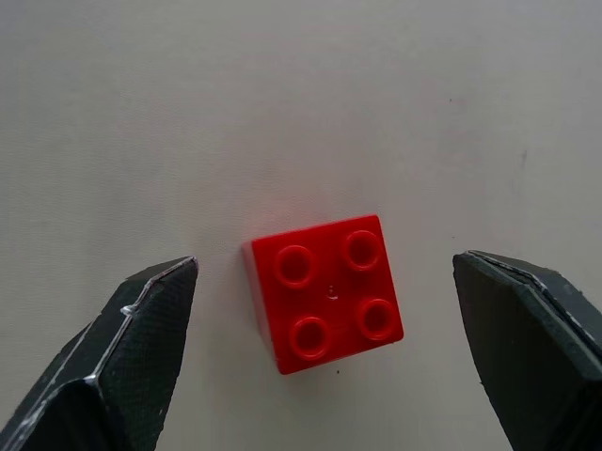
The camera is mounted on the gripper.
Give me the depth of point (480, 279). A rough figure will do. Tell me briefly.
About 84 millimetres.

Give the pixel coordinates of a red cube. (Use missing if it's out of view.)
(327, 291)

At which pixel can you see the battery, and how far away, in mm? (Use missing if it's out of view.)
missing

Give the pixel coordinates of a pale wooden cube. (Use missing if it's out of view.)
missing

